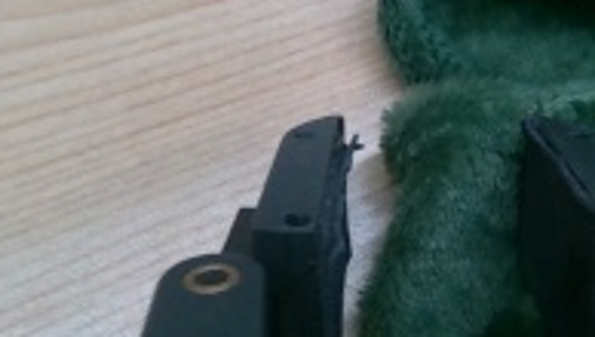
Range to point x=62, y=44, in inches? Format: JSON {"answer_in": 5.1}
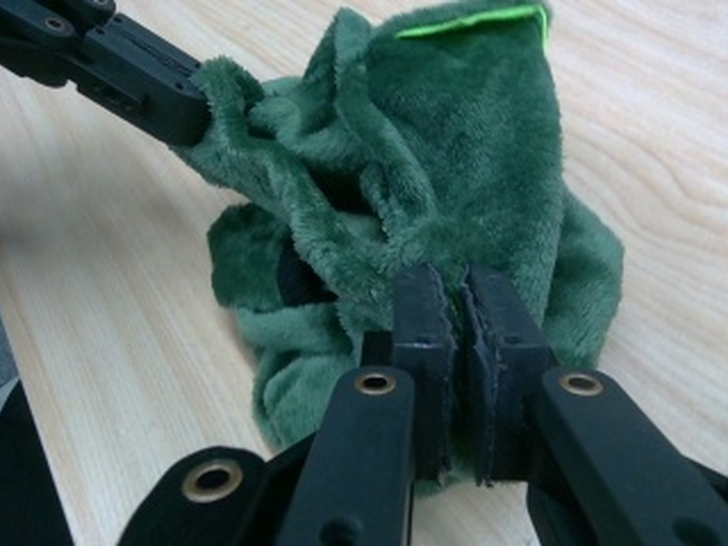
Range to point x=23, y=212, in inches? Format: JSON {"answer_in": 10.9}
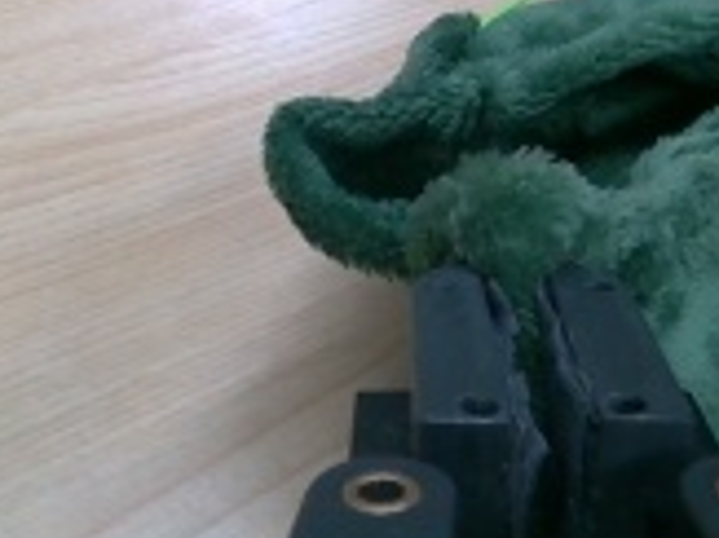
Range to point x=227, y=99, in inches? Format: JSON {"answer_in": 9.6}
